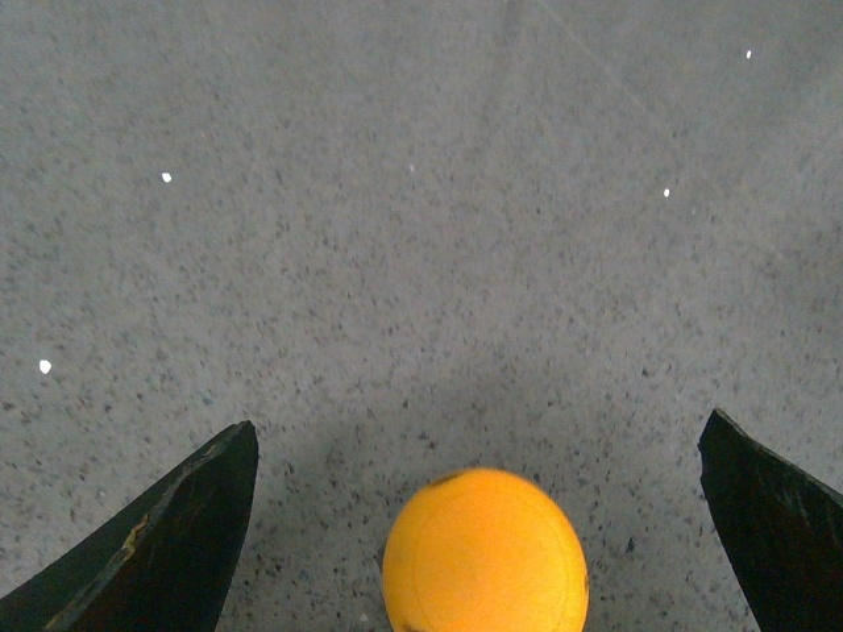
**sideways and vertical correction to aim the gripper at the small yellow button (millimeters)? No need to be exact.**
The offset is 2mm right and 10mm down.

